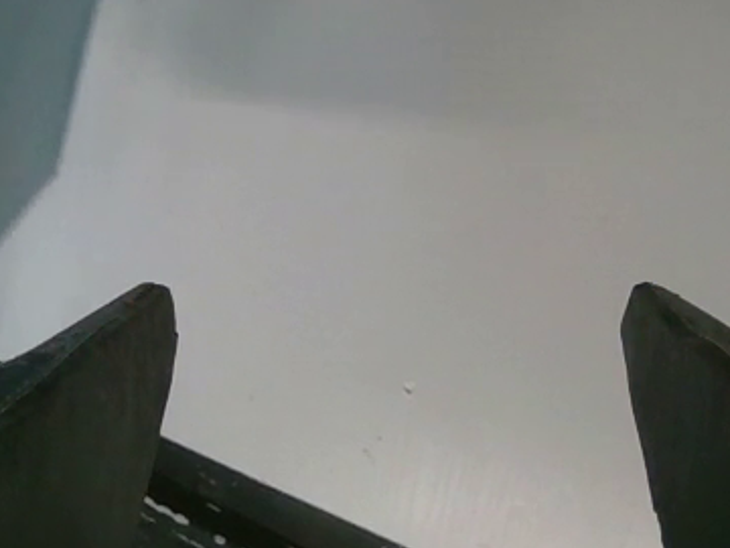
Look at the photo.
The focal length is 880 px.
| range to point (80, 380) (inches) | 4 |
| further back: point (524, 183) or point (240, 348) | point (240, 348) |
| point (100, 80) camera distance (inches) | 22 |
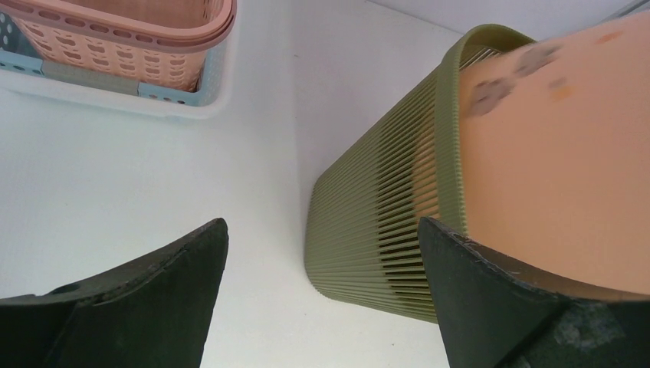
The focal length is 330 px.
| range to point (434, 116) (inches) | 9 |
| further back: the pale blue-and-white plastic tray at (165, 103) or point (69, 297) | pale blue-and-white plastic tray at (165, 103) |
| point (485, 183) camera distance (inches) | 9 |
